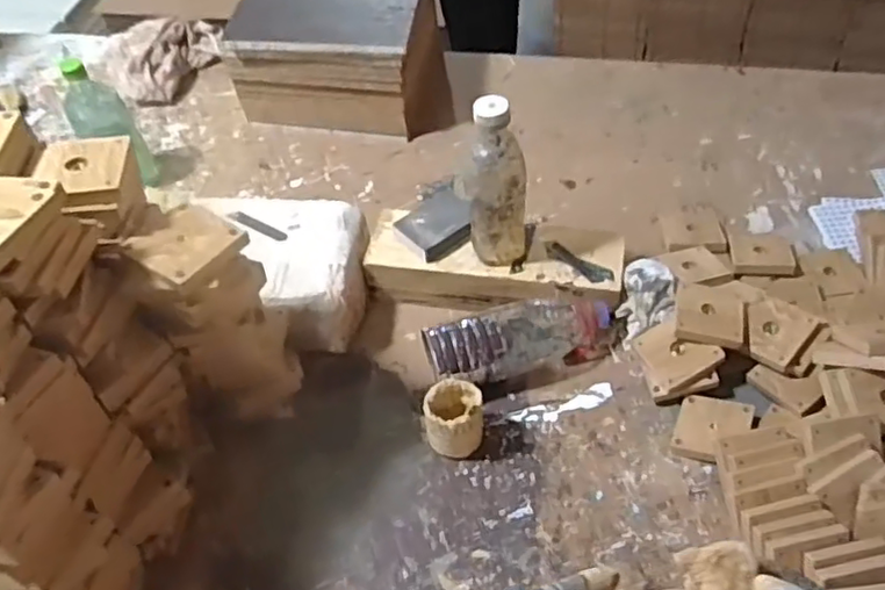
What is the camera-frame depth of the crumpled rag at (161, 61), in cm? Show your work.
Edges: (101, 60), (221, 60)
Physical span across the view ≈ 21.5 cm
Span in the image = 221 - 101 = 120 px
Focal length ≈ 710 px
Depth = focal length * physical span / span in the image = 710 * 21.5 / 120 = 127.2 cm
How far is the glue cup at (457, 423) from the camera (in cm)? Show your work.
Edges: (453, 378), (453, 459)
Physical span across the view ≈ 9.4 cm
Span in the image = 459 - 378 = 81 px
Depth = focal length * physical span / span in the image = 710 * 9.4 / 81 = 82.4 cm
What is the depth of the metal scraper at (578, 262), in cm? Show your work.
Edges: (544, 244), (614, 281)
Physical span across the view ≈ 10.4 cm
Span in the image = sqrt((614 - 544)^2 + (281 - 244)^2) = 79 px
Depth = focal length * physical span / span in the image = 710 * 10.4 / 79 = 93.5 cm
